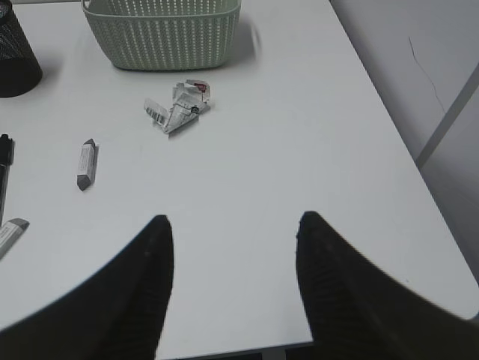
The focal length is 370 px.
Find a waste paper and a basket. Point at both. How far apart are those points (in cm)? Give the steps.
Waste paper: pixel (178, 106), depth ≈ 44.7 cm
Basket: pixel (160, 34), depth ≈ 45.8 cm
Offset in the image plane ≈ 9.4 cm
Depth offset = 45.8 - 44.7 = 1.1 cm
Distance = sqrt(offset in the image plane^2 + depth offset^2) = sqrt(9.4^2 + 1.1^2) = 9.5 cm
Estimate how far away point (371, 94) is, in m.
0.49
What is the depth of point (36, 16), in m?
0.59
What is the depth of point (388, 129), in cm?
45.3
